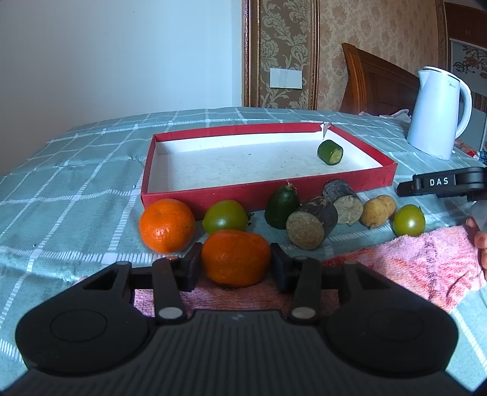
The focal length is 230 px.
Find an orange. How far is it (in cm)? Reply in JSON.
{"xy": [236, 257], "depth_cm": 12.2}
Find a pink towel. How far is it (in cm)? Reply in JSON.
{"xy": [410, 259], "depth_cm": 13.4}
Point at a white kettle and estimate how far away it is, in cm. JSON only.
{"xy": [426, 139], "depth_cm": 41.4}
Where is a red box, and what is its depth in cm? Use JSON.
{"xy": [201, 167], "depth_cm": 30.0}
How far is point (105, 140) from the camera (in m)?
0.434
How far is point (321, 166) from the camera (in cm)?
31.3
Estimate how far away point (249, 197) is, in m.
0.206
